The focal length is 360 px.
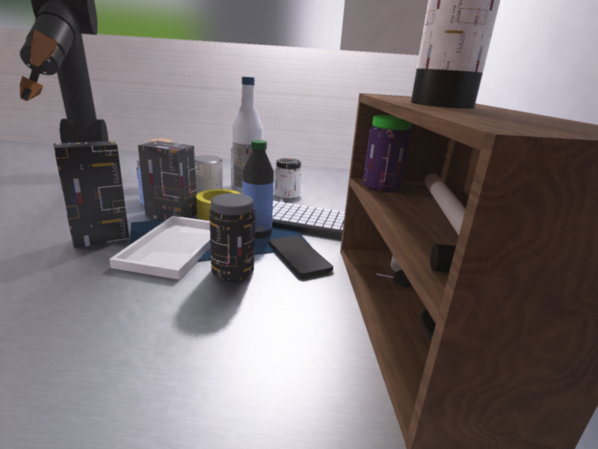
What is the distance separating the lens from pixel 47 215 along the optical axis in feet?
2.581

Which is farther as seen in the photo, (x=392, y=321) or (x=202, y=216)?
(x=202, y=216)

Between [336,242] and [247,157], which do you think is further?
[247,157]

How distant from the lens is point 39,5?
2.309 ft

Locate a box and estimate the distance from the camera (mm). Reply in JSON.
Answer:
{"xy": [92, 191], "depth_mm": 644}

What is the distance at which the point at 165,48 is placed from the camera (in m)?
1.239

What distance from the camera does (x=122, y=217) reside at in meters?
0.688

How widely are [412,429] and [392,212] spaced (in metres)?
0.264

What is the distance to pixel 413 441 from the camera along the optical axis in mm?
332

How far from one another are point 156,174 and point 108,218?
0.446 feet

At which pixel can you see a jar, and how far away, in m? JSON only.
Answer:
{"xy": [232, 236], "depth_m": 0.559}

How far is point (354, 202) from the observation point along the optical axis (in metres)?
0.666

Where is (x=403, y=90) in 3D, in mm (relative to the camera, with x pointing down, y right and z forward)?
(-449, 351, 1227)

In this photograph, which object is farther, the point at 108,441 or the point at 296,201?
the point at 296,201

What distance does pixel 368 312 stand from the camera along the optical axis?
0.521 metres

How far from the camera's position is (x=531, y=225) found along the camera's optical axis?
0.251 m

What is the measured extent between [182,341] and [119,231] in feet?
1.094

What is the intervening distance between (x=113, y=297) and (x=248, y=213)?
23.2cm

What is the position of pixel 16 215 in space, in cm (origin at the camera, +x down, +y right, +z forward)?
(-1.8, -60.1, 77.6)

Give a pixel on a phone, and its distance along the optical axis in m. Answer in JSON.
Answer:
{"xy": [300, 256], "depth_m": 0.667}
